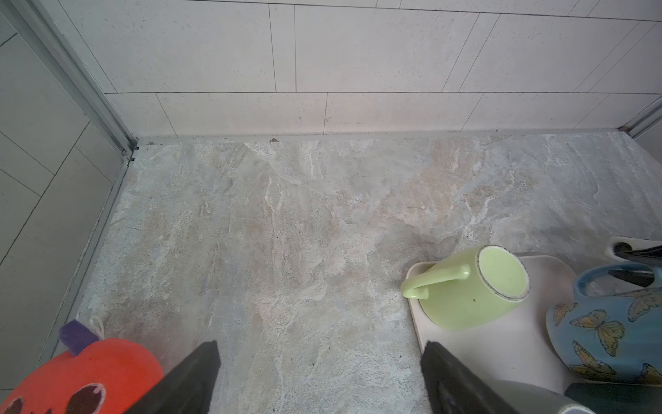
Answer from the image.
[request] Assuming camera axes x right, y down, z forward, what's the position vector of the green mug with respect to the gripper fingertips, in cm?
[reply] (16.3, 1.4, 14.6)
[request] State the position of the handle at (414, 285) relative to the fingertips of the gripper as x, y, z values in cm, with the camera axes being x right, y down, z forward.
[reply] (11.6, 2.3, 18.4)
